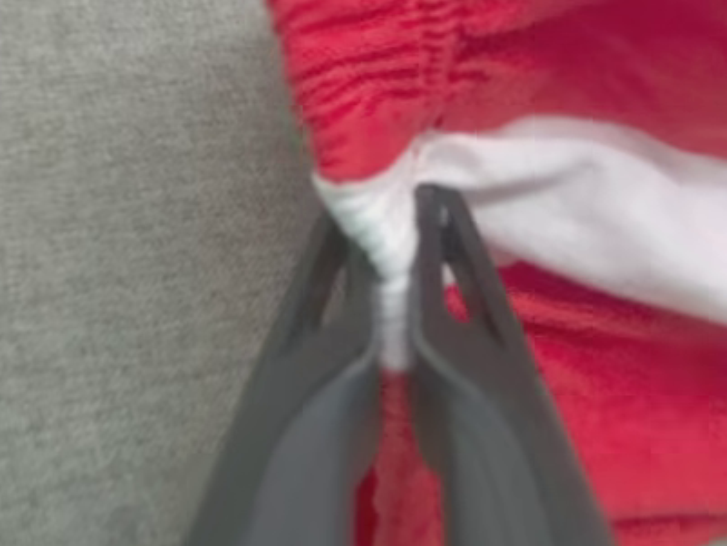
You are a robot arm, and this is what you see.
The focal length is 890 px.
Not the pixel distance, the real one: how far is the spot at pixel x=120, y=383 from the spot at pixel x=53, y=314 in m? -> 0.014
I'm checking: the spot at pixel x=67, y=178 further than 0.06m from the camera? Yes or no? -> Yes
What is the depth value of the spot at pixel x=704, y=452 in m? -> 0.137
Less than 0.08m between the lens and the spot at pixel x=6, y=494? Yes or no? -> No
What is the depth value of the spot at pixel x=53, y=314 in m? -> 0.132
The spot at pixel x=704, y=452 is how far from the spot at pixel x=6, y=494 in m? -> 0.099
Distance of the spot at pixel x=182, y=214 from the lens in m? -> 0.144
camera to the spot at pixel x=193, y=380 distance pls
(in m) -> 0.134
